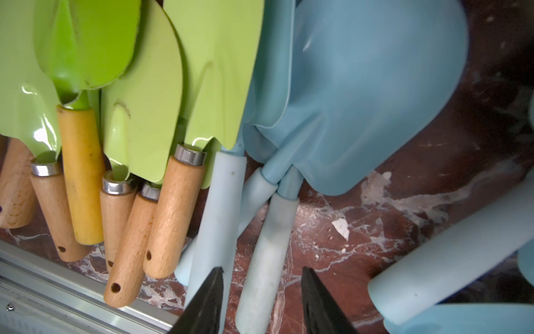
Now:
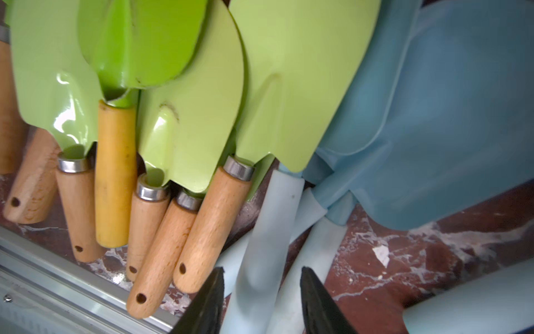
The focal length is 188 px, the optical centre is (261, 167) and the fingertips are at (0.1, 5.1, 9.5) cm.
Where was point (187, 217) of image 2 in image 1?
[151, 207]
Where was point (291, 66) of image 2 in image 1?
[220, 54]
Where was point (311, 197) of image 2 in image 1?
[260, 175]
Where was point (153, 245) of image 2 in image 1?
[123, 237]
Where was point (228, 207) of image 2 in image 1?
[182, 191]
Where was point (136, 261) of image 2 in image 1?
[112, 255]
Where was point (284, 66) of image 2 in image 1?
[215, 54]
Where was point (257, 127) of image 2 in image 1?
[198, 114]
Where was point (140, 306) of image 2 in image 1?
[115, 295]
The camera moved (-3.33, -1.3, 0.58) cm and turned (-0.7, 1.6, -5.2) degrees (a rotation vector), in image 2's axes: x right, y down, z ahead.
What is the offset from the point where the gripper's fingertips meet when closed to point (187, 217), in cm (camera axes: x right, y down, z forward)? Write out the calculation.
Match in image 1: (151, 207)
Lens distortion: small
With the camera's turn undone = (151, 207) rotated by (0.7, -1.6, 5.2) degrees = (141, 195)
Disparity in x = 141 - 187 = -46 px
Pixels from centre = 141 - 261 = -120 px
Depth = (focal length * move right - pixels from centre * move ahead) / disparity = (188 * (-3.33) - (-120) * 0.58) / (-46) = (-626.04 - (-69.6)) / (-46) = -556.44 / (-46) = 12.1 cm
Right of the camera ~ -4.8 cm
Down from the camera ~ 3.0 cm
From the fingertips = (right, down, depth) - fingertips = (-4.8, 3.0, 12.1) - (0.1, 5.1, 9.5) = (-4.9, -2.1, 2.6) cm
Would closing now pinch that exact spot? no
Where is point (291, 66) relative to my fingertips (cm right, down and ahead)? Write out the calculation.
Match in image 1: (220, 54)
Lens distortion: small
With the camera's turn undone = (220, 54) rotated by (0.7, -1.6, 5.2) degrees = (225, 47)
Disparity in x = 225 - 291 = -66 px
Pixels from centre = 225 - 261 = -36 px
Depth = (focal length * move right - pixels from centre * move ahead) / disparity = (188 * (-3.33) - (-36) * 0.58) / (-66) = (-626.04 - (-20.88)) / (-66) = -605.16 / (-66) = 9.2 cm
Right of the camera ~ 1.5 cm
Down from the camera ~ -4.6 cm
From the fingertips = (right, down, depth) - fingertips = (1.5, -4.6, 9.2) - (0.1, 5.1, 9.5) = (1.4, -9.7, -0.3) cm
Would closing now pinch that exact spot? no
